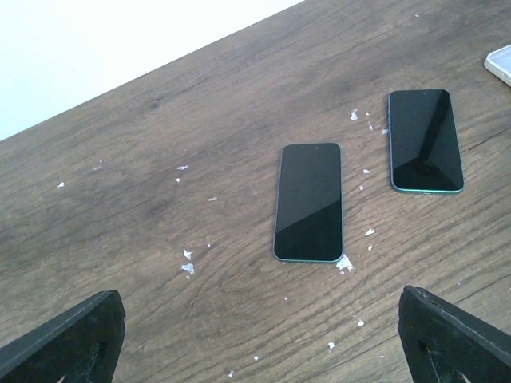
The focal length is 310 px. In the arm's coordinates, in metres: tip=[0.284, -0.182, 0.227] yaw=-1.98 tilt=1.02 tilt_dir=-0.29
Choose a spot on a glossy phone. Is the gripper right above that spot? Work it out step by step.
Glossy phone: pixel (309, 199)
Where the gripper would land: (307, 364)
Error right in the picture ≈ 0.016 m
Error up in the picture ≈ 0.161 m
Picture right, in the arm's axes = (cos(yaw), sin(yaw)) = (cos(-1.98), sin(-1.98)) = (-0.398, -0.917)
Picture up, in the arm's axes = (-sin(yaw), cos(yaw)) = (0.917, -0.398)
Move = error right × picture right + error up × picture up = 0.016 × (-0.398, -0.917) + 0.161 × (0.917, -0.398) = (0.141, -0.079) m
Target = tip + move = (0.284, -0.182) + (0.141, -0.079) = (0.425, -0.261) m
Length of the move = √(0.141² + (-0.079)²) = 0.162 m
Lined up (within 0.02 m)? 0.162 ≥ 0.02, so no
